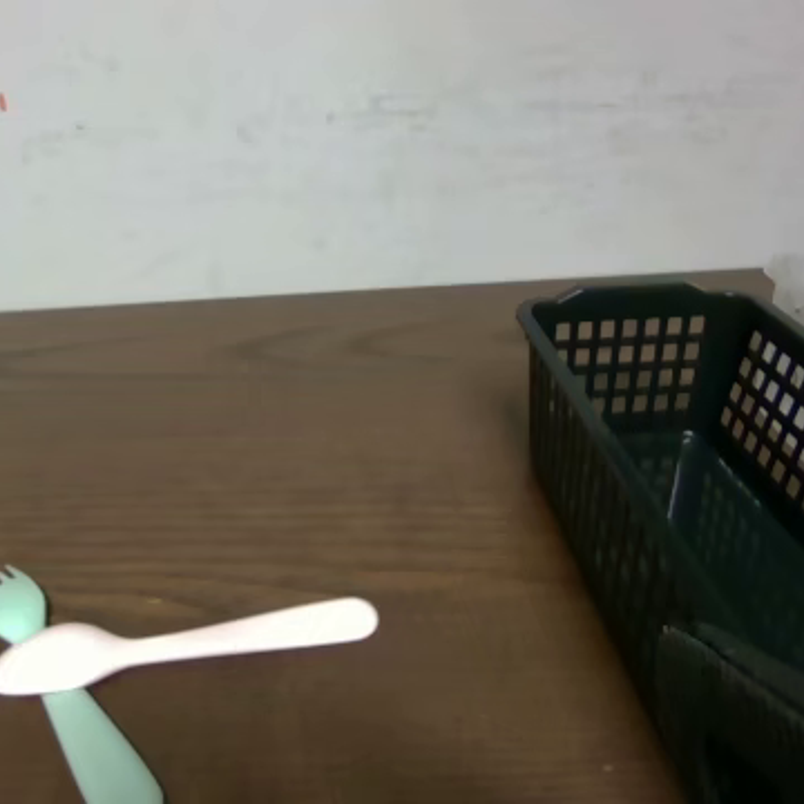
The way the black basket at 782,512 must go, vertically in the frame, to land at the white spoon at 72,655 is down.
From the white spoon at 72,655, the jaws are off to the right as seen in the photo.
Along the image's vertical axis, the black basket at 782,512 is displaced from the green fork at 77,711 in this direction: up.
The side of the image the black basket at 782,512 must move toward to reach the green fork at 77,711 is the left.
